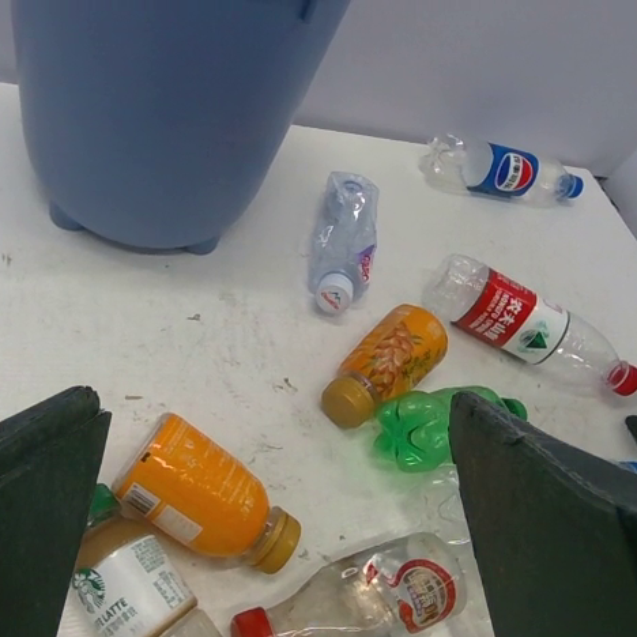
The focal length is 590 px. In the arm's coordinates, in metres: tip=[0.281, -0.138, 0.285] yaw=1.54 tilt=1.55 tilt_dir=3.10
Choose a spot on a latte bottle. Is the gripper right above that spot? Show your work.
Latte bottle: pixel (129, 587)
Where the gripper would land: (141, 603)
Gap right in the image: about -0.007 m
Gap up in the image: about 0.008 m
Image right, in the arm's axes = (cos(yaw), sin(yaw)) = (cos(1.54), sin(1.54)) = (0.031, 1.000)
Image up, in the arm's axes = (-sin(yaw), cos(yaw)) = (-1.000, 0.031)
Move = gap right * image right + gap up * image up = -0.007 * (0.031, 1.000) + 0.008 * (-1.000, 0.031) = (-0.008, -0.007) m
Target = tip + move = (0.281, -0.138) + (-0.008, -0.007) = (0.273, -0.145) m
Distance to move = sqrt((-0.008)^2 + (-0.007)^2) = 0.011 m
Lined up (within 0.02 m)? 0.011 < 0.02, so yes
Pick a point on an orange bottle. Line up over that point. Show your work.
Orange bottle: pixel (198, 492)
Where the gripper would land: (141, 603)
Gap right in the image: about 0.023 m
Gap up in the image: about 0.064 m
Image right, in the arm's axes = (cos(yaw), sin(yaw)) = (cos(1.54), sin(1.54)) = (0.031, 1.000)
Image up, in the arm's axes = (-sin(yaw), cos(yaw)) = (-1.000, 0.031)
Move = gap right * image right + gap up * image up = 0.023 * (0.031, 1.000) + 0.064 * (-1.000, 0.031) = (-0.063, 0.025) m
Target = tip + move = (0.281, -0.138) + (-0.063, 0.025) = (0.218, -0.113) m
Distance to move = sqrt((-0.063)^2 + 0.025^2) = 0.068 m
Lined up to begin with (within 0.02 m)? 0.068 >= 0.02, so no
